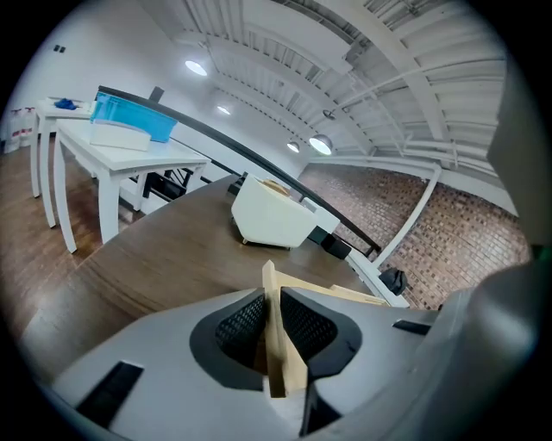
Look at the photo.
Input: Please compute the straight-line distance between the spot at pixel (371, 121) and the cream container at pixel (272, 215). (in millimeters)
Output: The spot at pixel (371, 121) and the cream container at pixel (272, 215) are 3341 mm apart.
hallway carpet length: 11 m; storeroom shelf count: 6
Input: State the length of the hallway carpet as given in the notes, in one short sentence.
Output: The hallway carpet is 11 m long.
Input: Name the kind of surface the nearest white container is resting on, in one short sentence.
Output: It is resting on a brown wooden-looking tabletop.
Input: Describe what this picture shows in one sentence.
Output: A wide-angle view from a gripper holding a piece of light wood above a brown tabletop, with a white container on it, white tables to the left and a brick wall behind.
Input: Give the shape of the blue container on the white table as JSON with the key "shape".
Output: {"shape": "rectangular"}
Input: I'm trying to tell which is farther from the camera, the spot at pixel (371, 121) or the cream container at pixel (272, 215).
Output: Of the pair the spot at pixel (371, 121) and the cream container at pixel (272, 215), the one farther out is the spot at pixel (371, 121).
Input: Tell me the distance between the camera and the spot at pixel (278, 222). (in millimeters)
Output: The depth of the spot at pixel (278, 222) is 286 mm.
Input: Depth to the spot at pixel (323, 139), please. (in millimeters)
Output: Measured from the camera, the spot at pixel (323, 139) is 2220 mm away.
